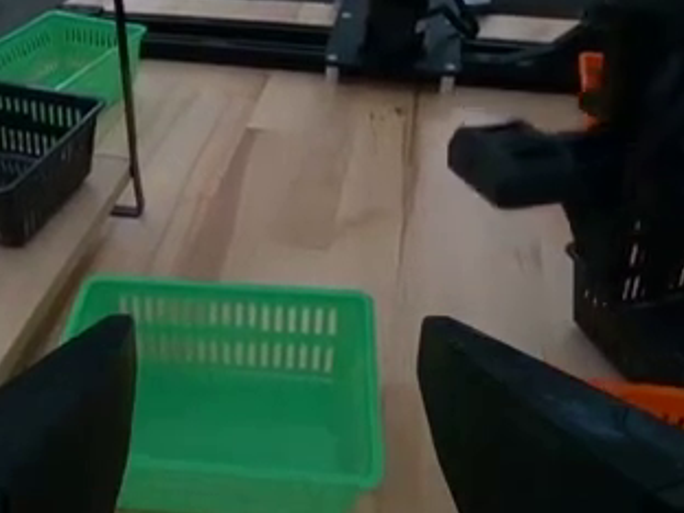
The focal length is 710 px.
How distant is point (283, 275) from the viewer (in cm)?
46.4

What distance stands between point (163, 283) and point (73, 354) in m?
0.29

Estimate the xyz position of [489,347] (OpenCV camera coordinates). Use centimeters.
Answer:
(1.9, 1.2, 9.7)

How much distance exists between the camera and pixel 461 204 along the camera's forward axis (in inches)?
21.35

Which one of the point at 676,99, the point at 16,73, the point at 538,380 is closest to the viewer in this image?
the point at 538,380

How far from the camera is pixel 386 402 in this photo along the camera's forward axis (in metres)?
0.39

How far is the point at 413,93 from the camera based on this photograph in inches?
26.50

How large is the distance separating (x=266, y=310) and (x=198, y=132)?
0.27 meters

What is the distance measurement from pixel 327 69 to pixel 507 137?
39.0cm

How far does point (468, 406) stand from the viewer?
94 mm

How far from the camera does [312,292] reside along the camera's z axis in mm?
372

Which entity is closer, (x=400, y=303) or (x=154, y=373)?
(x=154, y=373)

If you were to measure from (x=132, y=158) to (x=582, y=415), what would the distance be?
1.425ft

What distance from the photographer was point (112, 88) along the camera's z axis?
60.7 cm

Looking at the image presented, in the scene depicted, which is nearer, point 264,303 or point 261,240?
point 264,303

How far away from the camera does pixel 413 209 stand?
0.53 m

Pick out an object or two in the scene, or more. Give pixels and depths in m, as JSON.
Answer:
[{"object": "green basket", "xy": [242, 397], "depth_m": 0.384}]

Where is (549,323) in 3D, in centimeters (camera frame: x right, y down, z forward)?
(12.1, 4.0, 45.2)
